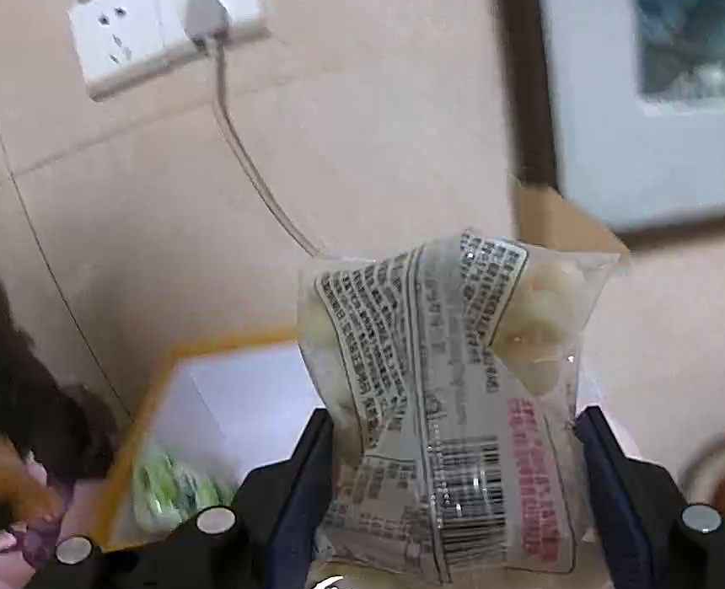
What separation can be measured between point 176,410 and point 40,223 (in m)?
0.239

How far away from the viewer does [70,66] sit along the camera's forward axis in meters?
0.379

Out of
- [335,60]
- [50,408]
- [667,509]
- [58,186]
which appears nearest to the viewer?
[667,509]

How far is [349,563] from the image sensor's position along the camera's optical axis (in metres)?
0.107

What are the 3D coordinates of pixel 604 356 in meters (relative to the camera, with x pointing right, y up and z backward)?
(0.259, -0.069, -0.514)

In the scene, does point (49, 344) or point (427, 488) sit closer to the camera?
point (427, 488)

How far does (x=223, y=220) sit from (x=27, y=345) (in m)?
0.340

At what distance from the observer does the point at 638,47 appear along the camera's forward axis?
0.320m

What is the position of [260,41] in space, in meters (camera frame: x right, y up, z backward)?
(-0.087, 0.196, -0.370)

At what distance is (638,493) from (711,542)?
19 millimetres

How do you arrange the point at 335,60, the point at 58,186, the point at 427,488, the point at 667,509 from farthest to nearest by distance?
1. the point at 58,186
2. the point at 335,60
3. the point at 427,488
4. the point at 667,509

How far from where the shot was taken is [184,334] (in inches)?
20.50

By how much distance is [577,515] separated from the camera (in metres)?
0.093

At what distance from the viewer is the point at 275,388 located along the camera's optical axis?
1.648 ft

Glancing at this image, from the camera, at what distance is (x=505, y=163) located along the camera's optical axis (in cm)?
41.1

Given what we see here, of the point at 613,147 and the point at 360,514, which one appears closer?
the point at 360,514

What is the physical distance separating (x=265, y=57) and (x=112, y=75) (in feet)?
0.459

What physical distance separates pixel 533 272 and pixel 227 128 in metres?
0.345

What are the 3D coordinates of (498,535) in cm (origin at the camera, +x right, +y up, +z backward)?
(2.6, -4.9, -9.5)

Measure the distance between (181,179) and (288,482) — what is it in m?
0.395

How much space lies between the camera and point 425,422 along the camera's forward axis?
0.375 feet

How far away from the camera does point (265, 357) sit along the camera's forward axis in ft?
1.582
